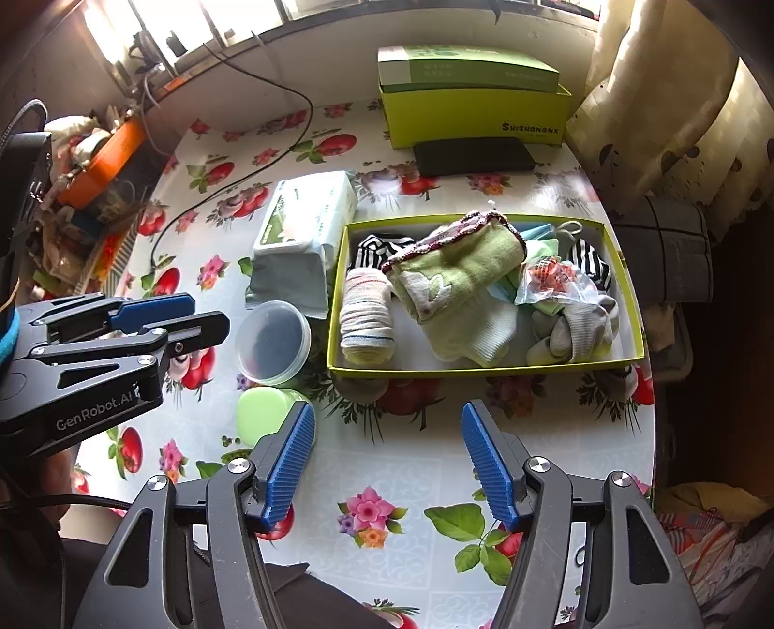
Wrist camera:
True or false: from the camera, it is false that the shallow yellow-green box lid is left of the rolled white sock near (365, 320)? true
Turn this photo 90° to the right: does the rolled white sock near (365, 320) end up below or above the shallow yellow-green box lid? above
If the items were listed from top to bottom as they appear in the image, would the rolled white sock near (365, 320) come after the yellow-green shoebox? yes
